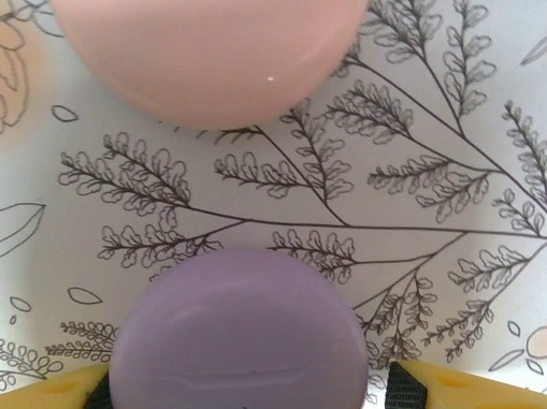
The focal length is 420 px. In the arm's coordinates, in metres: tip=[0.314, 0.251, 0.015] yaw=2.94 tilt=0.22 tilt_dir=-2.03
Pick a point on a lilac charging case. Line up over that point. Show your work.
Lilac charging case: at (240, 365)
Spot straight below the gripper: (256, 382)
Offset right in the image ≈ -0.004 m
Offset up in the image ≈ 0.014 m
Image right, in the arm's axes = (cos(yaw), sin(yaw)) = (cos(2.94), sin(2.94)) = (-0.980, 0.200)
Image up, in the arm's axes = (-sin(yaw), cos(yaw)) = (-0.200, -0.980)
Move = offset right × image right + offset up × image up = -0.004 × (-0.980, 0.200) + 0.014 × (-0.200, -0.980) = (0.001, -0.015) m
New position = tip + move = (0.314, 0.251) + (0.001, -0.015) = (0.315, 0.236) m
Length of the move = √(0.001² + (-0.015)²) = 0.015 m
Lined up before moving (within 0.02 m)? 0.015 < 0.02, so yes
